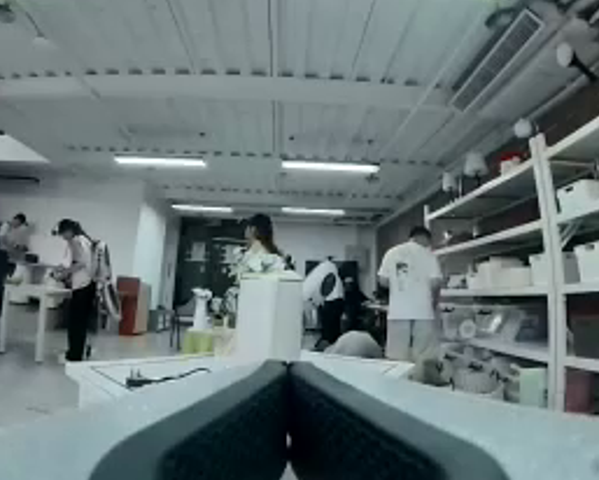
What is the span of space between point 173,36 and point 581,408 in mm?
4071

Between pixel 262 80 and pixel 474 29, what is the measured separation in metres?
1.91

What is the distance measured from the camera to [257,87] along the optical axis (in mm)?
3117

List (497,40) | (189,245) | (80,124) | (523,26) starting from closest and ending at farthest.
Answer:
(523,26) < (497,40) < (80,124) < (189,245)

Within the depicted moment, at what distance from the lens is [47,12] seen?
2.10m

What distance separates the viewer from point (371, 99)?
3.17 m

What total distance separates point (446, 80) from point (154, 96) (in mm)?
2877

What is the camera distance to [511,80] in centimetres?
250.6

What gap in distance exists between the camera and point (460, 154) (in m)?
4.69

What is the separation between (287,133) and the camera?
4.30 m

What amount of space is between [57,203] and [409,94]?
16.952ft

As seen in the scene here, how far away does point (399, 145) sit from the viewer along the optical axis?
4510 mm

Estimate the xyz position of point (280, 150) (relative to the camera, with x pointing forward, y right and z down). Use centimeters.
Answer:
(481.2, -26.0, -125.9)

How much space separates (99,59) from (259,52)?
1585 millimetres

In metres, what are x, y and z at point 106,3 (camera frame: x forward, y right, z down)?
(2.092, -1.479, -1.765)

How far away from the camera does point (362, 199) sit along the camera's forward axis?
579.2cm

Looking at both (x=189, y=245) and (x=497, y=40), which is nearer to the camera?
(x=497, y=40)

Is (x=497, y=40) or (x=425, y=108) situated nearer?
(x=497, y=40)

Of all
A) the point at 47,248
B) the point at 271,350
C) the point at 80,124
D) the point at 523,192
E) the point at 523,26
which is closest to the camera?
the point at 271,350

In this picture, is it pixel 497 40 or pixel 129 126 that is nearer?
pixel 497 40

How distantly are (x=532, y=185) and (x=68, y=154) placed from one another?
19.080 feet

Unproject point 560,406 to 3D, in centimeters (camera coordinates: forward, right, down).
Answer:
(184.9, 160.4, 107.5)

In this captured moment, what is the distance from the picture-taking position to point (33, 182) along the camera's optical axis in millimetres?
4689
